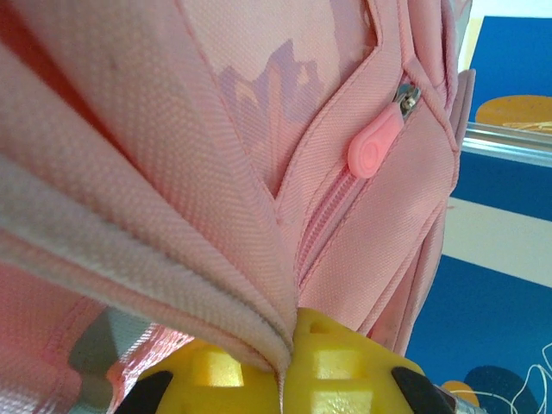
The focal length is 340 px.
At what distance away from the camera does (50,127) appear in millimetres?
46

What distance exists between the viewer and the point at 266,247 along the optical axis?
0.242 ft

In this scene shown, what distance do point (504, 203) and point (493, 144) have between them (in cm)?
11.4

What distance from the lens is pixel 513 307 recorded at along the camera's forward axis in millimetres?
574

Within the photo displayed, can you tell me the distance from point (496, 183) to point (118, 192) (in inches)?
28.76

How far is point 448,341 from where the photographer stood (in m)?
0.589

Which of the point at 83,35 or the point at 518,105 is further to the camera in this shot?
the point at 518,105

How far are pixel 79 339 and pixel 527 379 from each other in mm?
694

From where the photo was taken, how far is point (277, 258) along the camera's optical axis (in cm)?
7.7

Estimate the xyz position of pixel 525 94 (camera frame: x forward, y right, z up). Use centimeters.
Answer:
(52.0, 38.6, 17.2)

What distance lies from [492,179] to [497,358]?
1.039 feet

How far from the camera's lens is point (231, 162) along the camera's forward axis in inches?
2.58

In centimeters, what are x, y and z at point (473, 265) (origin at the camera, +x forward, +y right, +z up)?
(60.9, 35.7, -10.9)

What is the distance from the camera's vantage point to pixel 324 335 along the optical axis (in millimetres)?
77

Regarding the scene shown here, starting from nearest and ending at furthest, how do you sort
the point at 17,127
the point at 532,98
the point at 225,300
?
1. the point at 17,127
2. the point at 225,300
3. the point at 532,98

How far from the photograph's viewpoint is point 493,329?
575mm

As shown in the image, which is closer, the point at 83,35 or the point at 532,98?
the point at 83,35

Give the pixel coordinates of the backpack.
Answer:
(259, 129)
